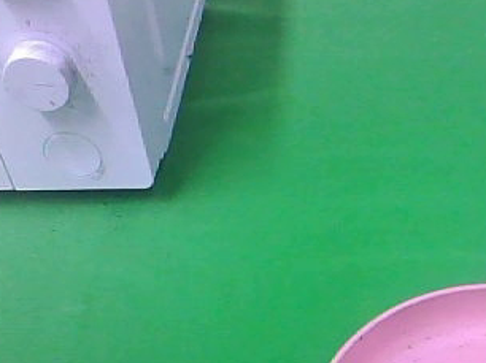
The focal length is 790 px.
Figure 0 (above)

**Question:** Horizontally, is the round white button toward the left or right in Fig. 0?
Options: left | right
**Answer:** left

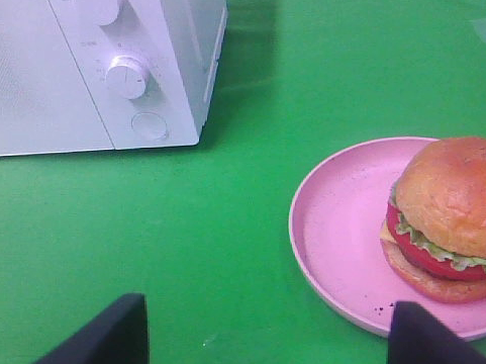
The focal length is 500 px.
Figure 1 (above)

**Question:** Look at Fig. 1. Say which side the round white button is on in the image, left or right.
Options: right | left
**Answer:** left

